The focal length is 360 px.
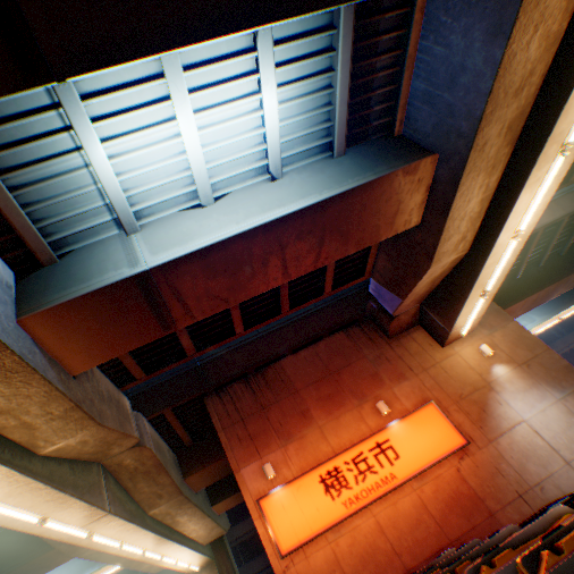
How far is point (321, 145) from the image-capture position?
9236 mm

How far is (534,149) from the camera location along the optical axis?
8.50 m

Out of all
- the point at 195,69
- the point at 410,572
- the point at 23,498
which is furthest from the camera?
the point at 410,572

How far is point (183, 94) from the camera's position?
6.54 meters

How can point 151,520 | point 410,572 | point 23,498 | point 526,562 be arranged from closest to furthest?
point 526,562
point 23,498
point 410,572
point 151,520

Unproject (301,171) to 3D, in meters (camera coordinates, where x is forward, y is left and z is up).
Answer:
(8.95, -0.31, 2.76)

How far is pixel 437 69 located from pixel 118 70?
6.40 metres

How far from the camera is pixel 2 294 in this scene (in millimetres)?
6200

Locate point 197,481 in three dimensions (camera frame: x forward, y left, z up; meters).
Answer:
(15.42, 3.97, -8.62)

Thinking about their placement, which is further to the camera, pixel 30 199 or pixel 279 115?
pixel 279 115

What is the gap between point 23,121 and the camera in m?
5.79

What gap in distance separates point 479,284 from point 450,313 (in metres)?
1.64

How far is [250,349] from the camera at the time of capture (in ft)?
48.2

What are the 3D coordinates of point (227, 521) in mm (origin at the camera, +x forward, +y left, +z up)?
(22074, 3812, -14858)

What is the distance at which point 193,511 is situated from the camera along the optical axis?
15.2m

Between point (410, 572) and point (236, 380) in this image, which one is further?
point (236, 380)

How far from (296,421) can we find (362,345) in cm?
406

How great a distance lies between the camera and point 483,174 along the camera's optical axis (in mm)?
9046

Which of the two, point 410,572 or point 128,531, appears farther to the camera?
point 128,531

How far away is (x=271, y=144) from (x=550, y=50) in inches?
216

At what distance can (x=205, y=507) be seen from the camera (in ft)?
54.8

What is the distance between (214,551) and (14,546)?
461 inches

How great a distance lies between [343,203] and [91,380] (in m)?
7.56
